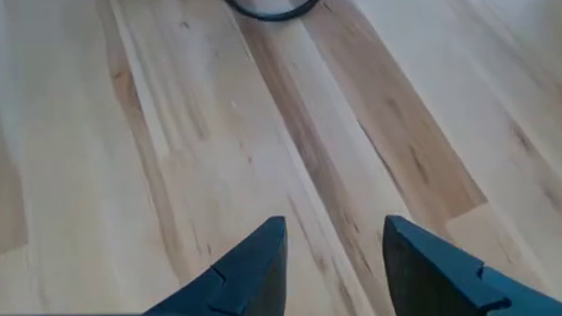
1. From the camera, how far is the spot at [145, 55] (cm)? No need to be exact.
31 cm
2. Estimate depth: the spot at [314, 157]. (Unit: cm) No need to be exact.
25 cm
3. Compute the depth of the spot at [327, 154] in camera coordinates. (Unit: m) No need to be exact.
0.25 m
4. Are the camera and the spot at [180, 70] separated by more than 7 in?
yes
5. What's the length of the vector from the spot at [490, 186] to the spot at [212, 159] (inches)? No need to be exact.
7 in
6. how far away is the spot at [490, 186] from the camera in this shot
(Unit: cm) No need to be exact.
23 cm
